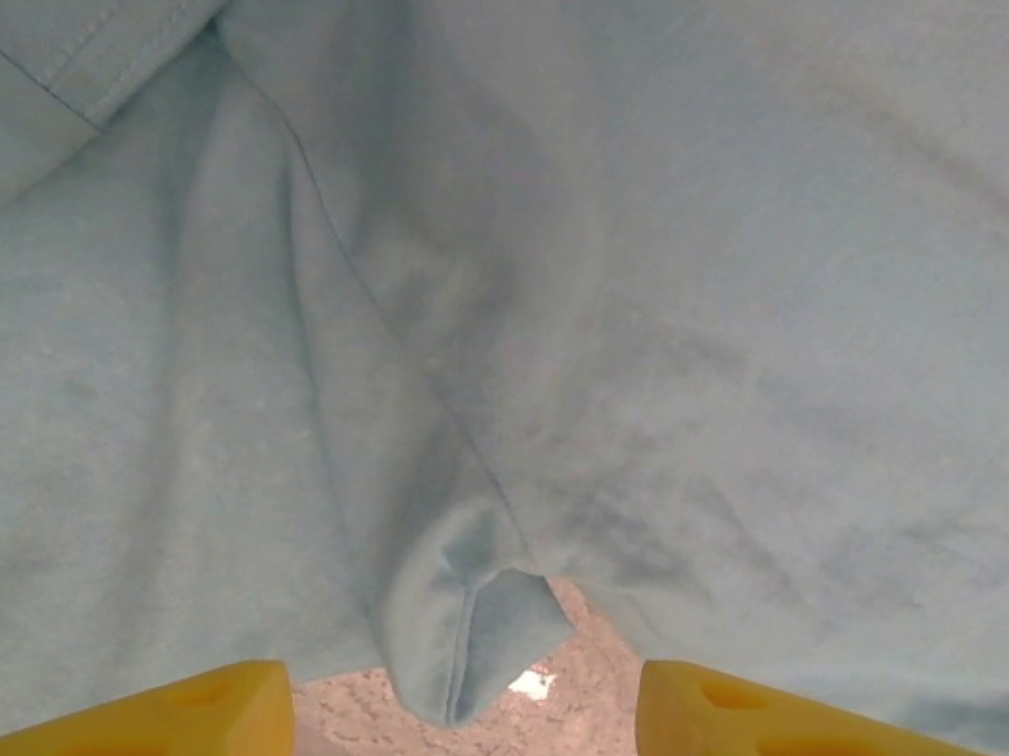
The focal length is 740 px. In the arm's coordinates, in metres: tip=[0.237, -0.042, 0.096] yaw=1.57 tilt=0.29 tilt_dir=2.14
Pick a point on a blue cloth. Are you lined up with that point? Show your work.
Blue cloth: pixel (301, 316)
Where the gripper would land: (380, 485)
Offset right in the picture ≈ -0.015 m
Offset up in the picture ≈ 0.038 m
Picture right, in the arm's axes = (cos(yaw), sin(yaw)) = (cos(1.57), sin(1.57)) = (0.001, 1.000)
Picture up, in the arm's axes = (-sin(yaw), cos(yaw)) = (-1.000, 0.001)
Move = offset right * picture right + offset up * picture up = -0.015 * (0.001, 1.000) + 0.038 * (-1.000, 0.001) = (-0.038, -0.015) m
New position = tip + move = (0.237, -0.042) + (-0.038, -0.015) = (0.199, -0.057) m
Length of the move = sqrt((-0.038)^2 + (-0.015)^2) = 0.041 m
Lined up (within 0.02 m)? 0.041 >= 0.02, so no
